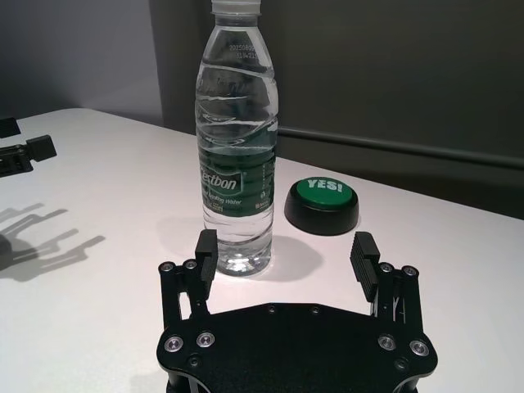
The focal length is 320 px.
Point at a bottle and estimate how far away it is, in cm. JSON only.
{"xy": [237, 96], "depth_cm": 21.3}
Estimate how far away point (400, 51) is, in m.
0.781
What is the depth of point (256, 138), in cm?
23.0
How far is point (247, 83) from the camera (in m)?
0.212
